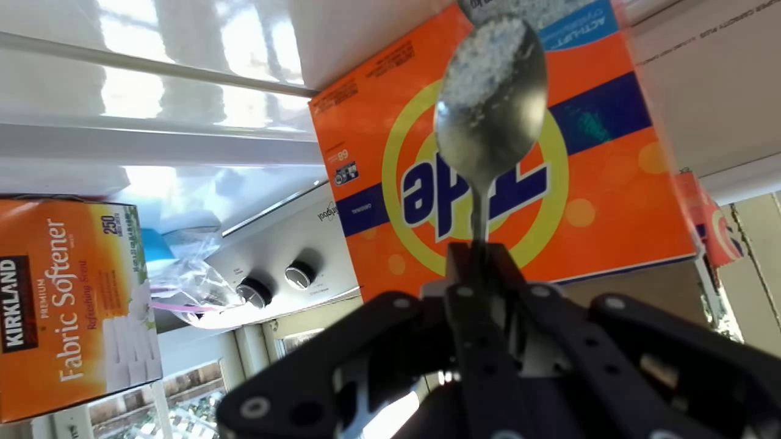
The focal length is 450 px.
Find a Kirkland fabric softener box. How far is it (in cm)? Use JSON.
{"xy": [80, 305], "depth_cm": 40.1}
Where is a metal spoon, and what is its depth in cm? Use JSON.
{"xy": [494, 131], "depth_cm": 14.4}
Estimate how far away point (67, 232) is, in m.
0.414
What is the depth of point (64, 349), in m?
0.380
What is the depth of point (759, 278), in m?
0.622
